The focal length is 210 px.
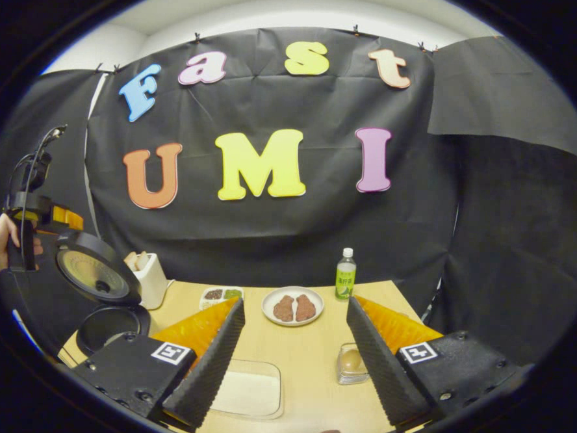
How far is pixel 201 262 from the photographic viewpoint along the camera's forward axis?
873mm

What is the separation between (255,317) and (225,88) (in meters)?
1.01

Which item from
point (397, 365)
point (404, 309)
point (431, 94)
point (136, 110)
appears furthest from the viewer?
point (431, 94)

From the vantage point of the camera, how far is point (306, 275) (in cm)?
93.0

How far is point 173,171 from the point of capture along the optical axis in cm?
77.1

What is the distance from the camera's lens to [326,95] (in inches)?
29.06

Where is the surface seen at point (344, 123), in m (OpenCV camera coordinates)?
(0.231, -0.439, 0.770)

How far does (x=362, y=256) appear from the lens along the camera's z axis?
90.9cm

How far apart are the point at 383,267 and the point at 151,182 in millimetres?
1155

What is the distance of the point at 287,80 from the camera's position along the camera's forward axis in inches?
28.01

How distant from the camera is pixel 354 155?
2.619ft

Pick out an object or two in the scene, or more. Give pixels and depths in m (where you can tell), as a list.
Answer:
- sectioned dish (221, 297)
- green-labelled bottle (345, 274): 0.620 m
- cooker (112, 323)
- wooden table (305, 346): 0.465 m

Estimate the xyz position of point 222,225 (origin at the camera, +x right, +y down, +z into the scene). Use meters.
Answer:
(-0.278, 0.044, 0.848)

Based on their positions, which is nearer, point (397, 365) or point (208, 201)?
point (397, 365)

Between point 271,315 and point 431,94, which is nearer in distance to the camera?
point 271,315

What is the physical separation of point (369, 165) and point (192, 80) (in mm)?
905

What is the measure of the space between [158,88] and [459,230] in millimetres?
1595

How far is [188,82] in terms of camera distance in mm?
671
